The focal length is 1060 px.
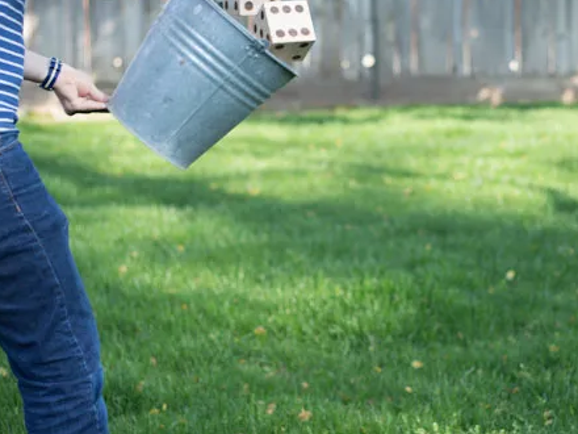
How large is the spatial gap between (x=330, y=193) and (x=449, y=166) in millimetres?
1035

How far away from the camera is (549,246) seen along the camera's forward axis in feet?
17.1

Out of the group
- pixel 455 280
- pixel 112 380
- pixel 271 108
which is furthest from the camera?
pixel 271 108

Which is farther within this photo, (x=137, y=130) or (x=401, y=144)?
(x=401, y=144)

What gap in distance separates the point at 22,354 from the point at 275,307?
7.61 feet

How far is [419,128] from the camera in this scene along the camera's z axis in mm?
8785

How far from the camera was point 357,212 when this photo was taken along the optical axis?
20.2 feet

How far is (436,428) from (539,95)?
8406 mm

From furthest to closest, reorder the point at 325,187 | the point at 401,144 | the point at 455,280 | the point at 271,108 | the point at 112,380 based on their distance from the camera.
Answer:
the point at 271,108 > the point at 401,144 > the point at 325,187 > the point at 455,280 > the point at 112,380

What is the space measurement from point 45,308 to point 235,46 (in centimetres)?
68

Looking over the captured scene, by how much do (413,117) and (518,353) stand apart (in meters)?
5.96

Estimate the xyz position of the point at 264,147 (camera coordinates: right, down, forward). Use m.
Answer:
(-0.19, -0.54, 8.27)

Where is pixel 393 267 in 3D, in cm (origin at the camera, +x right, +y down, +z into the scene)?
(49, 24, 496)

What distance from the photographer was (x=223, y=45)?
7.53ft

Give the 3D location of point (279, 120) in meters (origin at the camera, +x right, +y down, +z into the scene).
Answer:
(-0.09, -0.91, 9.91)

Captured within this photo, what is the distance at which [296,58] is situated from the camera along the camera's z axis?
257 centimetres

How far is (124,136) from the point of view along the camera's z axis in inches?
358

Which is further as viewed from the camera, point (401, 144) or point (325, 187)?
point (401, 144)

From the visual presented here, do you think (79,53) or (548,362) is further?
(79,53)

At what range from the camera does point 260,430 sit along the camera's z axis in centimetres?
334

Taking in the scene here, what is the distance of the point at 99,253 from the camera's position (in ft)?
17.4

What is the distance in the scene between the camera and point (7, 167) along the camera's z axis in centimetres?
207

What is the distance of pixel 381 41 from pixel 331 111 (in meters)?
0.93
